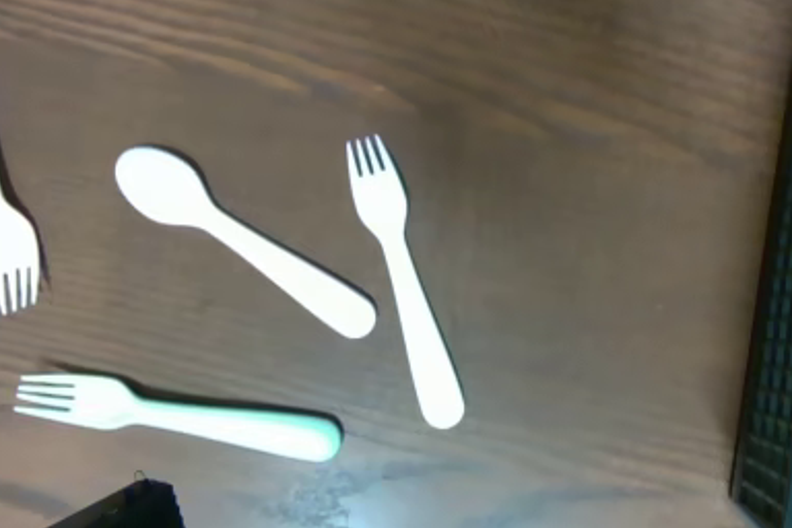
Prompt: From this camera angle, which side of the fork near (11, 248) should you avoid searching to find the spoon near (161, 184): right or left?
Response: left

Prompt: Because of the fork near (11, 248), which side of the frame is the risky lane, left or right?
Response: left

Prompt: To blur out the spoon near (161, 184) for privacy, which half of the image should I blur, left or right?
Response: left

